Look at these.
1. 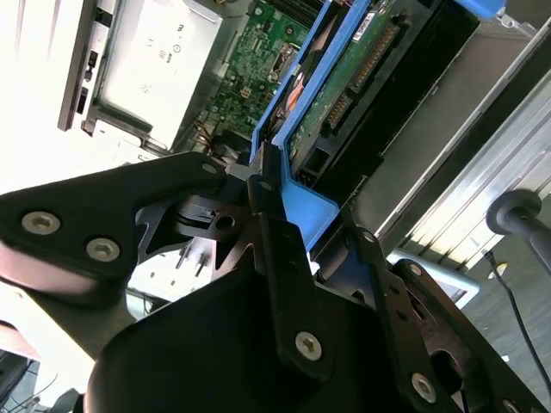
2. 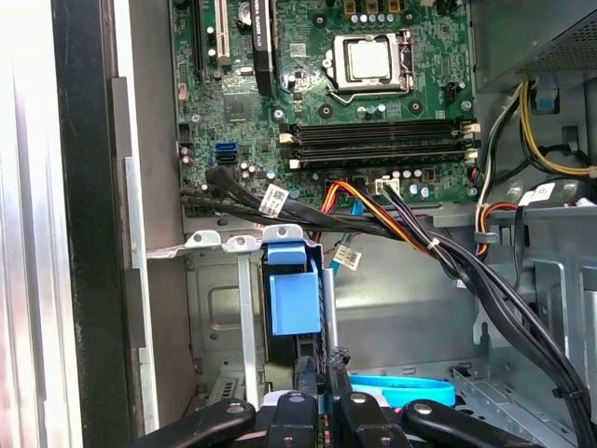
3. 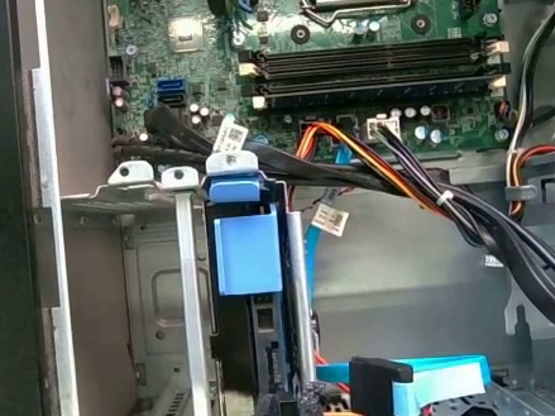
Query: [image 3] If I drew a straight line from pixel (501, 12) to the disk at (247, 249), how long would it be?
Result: 0.259 m
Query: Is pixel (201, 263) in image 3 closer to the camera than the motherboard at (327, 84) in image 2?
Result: Yes
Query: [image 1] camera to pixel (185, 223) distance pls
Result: 0.103 m
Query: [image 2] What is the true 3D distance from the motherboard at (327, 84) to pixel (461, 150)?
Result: 0.121 m
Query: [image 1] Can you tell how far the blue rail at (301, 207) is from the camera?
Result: 0.130 m
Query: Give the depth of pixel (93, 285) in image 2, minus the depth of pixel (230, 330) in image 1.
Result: 0.071 m
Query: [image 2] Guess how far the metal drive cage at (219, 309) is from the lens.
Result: 0.311 m
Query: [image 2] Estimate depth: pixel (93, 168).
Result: 0.139 m
